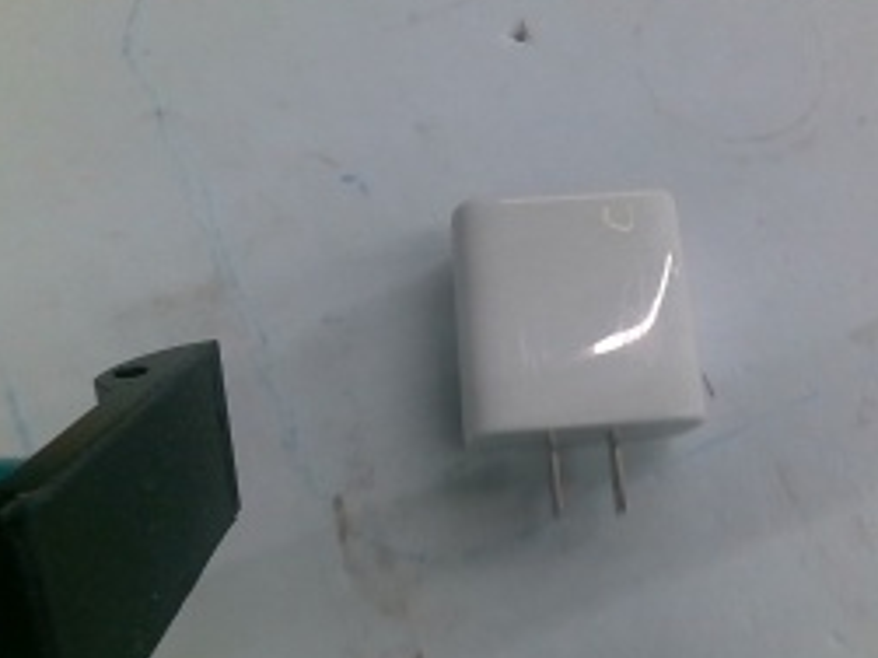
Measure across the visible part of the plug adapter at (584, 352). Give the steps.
Physical span ~ 4.5 cm
Opposite edges: (461, 360), (695, 346)
Span in pixels = sqrt((695 - 461)**2 + (360 - 346)**2) = 234 px
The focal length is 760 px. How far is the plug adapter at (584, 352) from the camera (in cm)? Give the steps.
Distance = focal length * physical span / span in pixels = 760 * 4.5 / 234 = 14.6 cm
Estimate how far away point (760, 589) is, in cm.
16.0
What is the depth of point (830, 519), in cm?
16.4
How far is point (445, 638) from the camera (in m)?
0.156
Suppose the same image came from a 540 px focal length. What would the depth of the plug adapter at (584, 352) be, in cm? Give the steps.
Distance = focal length * physical span / span in pixels = 540 * 4.5 / 234 = 10.4 cm
